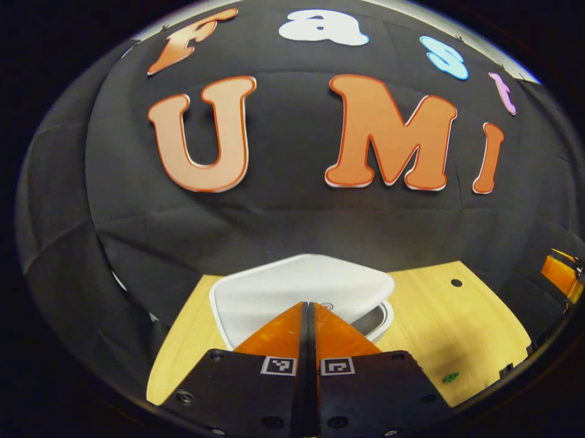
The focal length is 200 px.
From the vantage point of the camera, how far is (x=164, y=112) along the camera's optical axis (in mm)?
354

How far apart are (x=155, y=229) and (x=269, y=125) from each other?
1.628 feet

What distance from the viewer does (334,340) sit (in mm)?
87

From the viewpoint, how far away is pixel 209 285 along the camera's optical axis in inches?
26.98

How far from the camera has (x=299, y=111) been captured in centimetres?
36.9

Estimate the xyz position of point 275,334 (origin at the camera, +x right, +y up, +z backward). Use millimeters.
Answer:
(-11, -76, -95)

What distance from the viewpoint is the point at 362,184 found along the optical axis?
1.492 feet

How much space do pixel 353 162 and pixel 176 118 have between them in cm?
46.2

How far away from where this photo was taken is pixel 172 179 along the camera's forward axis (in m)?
0.468

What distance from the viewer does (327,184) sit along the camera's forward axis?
18.13 inches

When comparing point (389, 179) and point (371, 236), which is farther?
point (371, 236)

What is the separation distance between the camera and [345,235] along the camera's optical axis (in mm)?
556

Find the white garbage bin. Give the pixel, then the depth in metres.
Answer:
[257,297], 0.246 metres

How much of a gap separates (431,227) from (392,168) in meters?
0.310

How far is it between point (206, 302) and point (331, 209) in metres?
0.559

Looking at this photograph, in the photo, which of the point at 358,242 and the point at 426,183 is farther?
the point at 358,242

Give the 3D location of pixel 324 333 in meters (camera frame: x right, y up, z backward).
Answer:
(0.018, -0.076, -0.095)

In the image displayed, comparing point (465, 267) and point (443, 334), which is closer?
point (443, 334)
